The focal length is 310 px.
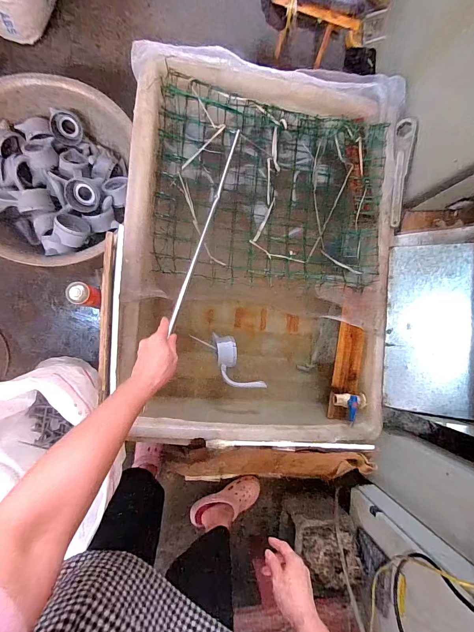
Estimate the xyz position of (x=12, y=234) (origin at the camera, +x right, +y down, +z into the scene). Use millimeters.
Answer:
(-704, -257, 970)

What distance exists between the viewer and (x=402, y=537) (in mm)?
816

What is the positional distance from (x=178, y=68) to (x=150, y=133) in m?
0.212

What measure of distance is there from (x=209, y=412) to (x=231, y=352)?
1.004 ft

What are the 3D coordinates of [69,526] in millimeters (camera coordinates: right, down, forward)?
(-168, 211, 311)

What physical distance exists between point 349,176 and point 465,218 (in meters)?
0.369

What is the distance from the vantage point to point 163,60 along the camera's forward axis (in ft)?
2.822

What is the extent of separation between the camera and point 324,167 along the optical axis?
99.7cm

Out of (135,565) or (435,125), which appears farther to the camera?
(435,125)

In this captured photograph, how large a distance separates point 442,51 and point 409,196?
39.8cm

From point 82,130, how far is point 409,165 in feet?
3.507

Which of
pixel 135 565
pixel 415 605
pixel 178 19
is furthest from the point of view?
pixel 178 19

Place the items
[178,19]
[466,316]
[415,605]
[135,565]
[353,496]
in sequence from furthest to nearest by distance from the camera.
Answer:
[178,19] → [353,496] → [466,316] → [415,605] → [135,565]

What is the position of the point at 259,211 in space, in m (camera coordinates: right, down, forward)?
(0.071, -0.332, 0.982)

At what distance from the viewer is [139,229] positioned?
85.6cm

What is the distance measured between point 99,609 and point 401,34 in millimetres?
1725

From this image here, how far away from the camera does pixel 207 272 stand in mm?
934

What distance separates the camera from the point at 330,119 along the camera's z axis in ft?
3.234

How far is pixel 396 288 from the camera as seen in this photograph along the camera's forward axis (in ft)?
3.166

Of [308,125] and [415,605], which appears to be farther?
[308,125]

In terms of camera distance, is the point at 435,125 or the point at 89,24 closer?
the point at 435,125

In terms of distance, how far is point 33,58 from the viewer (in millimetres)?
1057

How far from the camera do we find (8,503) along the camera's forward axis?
0.955 feet
